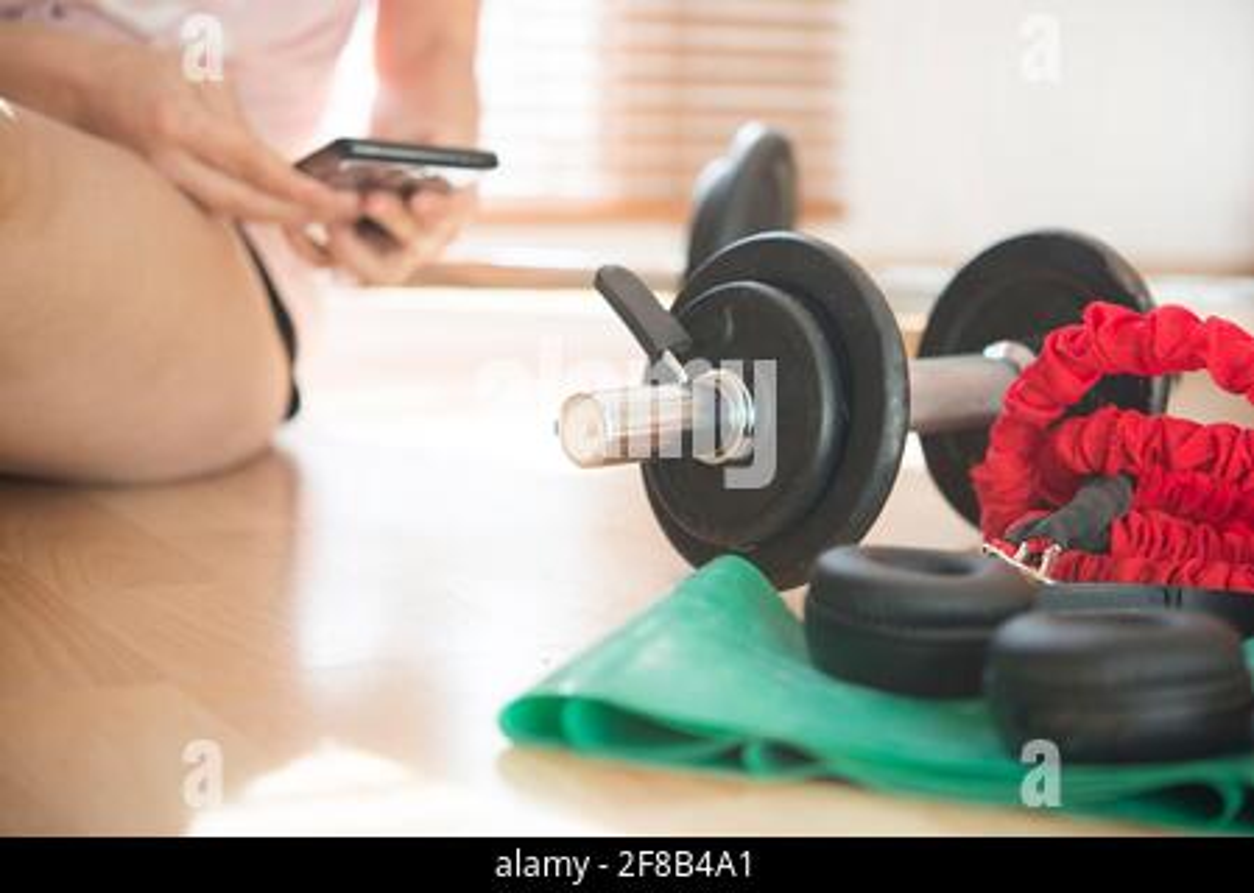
Would you say the dumbbell near (828, 389) is wider than 0.3 feet? Answer yes or no.
yes
Estimate the black weight plate near (856, 397)'s real width, not how big it looks in the image. Report lengths in feet.
0.6 feet
I'd like the real length of the black smartphone near (395, 166), please. Report lengths in feet.
0.4 feet
The black smartphone near (395, 166) or the black weight plate near (856, 397): which one is nearer the camera?
the black weight plate
